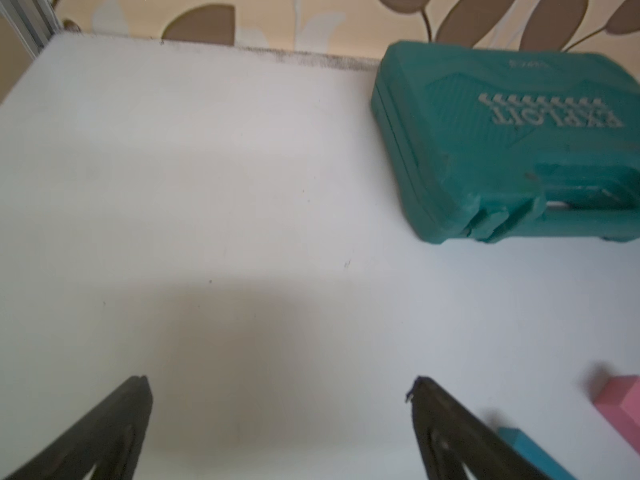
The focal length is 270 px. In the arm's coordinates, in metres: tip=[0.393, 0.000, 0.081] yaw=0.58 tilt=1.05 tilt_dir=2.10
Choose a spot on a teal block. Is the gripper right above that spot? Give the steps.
Teal block: pixel (533, 451)
Where the gripper would land: (269, 403)
Offset right in the image ≈ 0.139 m
Offset up in the image ≈ -0.021 m
Image right, in the arm's axes = (cos(yaw), sin(yaw)) = (cos(0.58), sin(0.58)) = (0.836, 0.548)
Image up, in the arm's axes = (-sin(yaw), cos(yaw)) = (-0.548, 0.836)
Move = offset right × image right + offset up × image up = 0.139 × (0.836, 0.548) + (-0.021) × (-0.548, 0.836) = (0.128, 0.059) m
New position = tip + move = (0.393, 0.000) + (0.128, 0.059) = (0.521, 0.059) m
Length of the move = √(0.128² + 0.059²) = 0.141 m
Lined up (within 0.02 m)? 0.141 ≥ 0.02, so no
